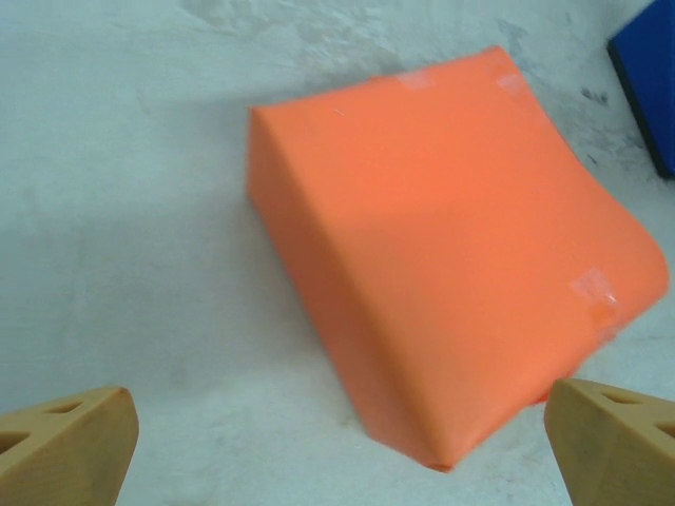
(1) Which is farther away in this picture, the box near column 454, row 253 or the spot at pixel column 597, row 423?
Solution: The box near column 454, row 253
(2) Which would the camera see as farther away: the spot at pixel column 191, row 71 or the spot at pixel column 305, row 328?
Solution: The spot at pixel column 191, row 71
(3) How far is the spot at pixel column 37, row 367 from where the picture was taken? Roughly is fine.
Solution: 172 mm
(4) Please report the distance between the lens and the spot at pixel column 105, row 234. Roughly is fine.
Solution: 199 mm
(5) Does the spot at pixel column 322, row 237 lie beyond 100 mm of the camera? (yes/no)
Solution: Yes
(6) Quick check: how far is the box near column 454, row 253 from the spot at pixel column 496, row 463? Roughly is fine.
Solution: 128 mm
